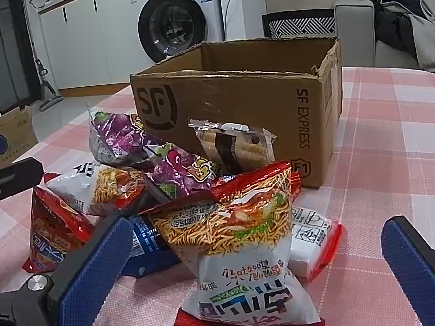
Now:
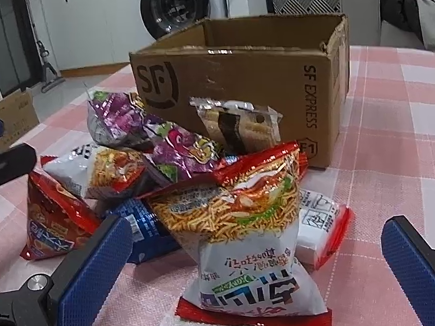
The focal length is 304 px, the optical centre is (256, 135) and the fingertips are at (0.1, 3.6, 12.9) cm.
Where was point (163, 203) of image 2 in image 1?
[163, 218]
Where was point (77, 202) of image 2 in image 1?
[79, 217]
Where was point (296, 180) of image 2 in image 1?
[289, 197]
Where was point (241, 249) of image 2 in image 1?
[238, 260]
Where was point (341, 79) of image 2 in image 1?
[333, 101]
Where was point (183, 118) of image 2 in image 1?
[182, 139]
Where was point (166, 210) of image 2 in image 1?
[167, 224]
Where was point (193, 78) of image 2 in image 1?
[191, 101]
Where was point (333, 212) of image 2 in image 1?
[325, 227]
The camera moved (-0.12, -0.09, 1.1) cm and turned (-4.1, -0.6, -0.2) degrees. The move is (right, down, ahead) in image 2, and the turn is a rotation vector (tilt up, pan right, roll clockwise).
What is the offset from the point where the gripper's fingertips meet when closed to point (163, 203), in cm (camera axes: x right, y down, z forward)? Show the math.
Same point in image 1: (163, 218)
Lens distortion: small
Without the rotation = (163, 218) rotated by (4.1, 0.6, 0.2) degrees = (168, 195)
Parallax in y = 195 - 203 = -8 px, too small to triangulate
Depth by eye ≈ 14.3 cm
Right of the camera ≈ -4.6 cm
Down from the camera ≈ 3.4 cm
From the fingertips = (right, down, depth) - fingertips = (-4.6, 3.4, 14.3) - (0.1, 3.6, 12.9) = (-4.7, -0.2, 1.4) cm
Between the fingers? maybe
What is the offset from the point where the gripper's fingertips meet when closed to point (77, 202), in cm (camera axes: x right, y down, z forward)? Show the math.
Same point in image 1: (79, 217)
Lens distortion: too large to triangulate
Depth by eye ≈ 18.1 cm
Right of the camera ≈ -12.5 cm
Down from the camera ≈ 4.6 cm
From the fingertips = (right, down, depth) - fingertips = (-12.5, 4.6, 18.1) - (0.1, 3.6, 12.9) = (-12.6, 1.0, 5.2) cm
Between the fingers? no
